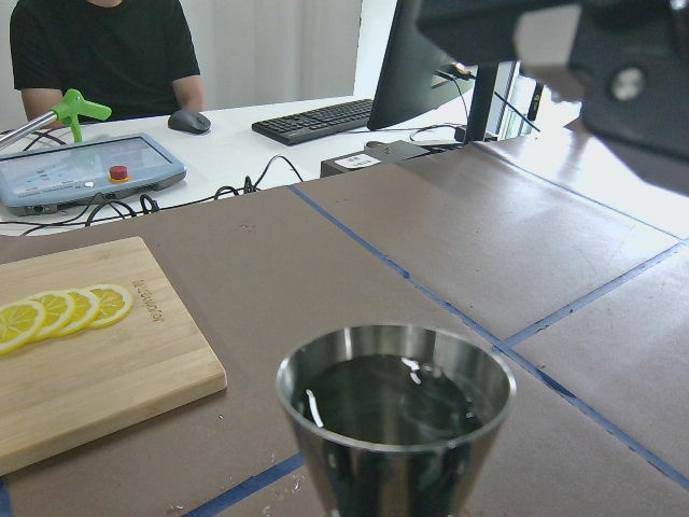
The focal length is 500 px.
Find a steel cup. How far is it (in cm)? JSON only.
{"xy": [395, 415], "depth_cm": 14.5}
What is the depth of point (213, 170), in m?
1.00
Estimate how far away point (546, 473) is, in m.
0.36
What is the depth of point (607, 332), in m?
0.50
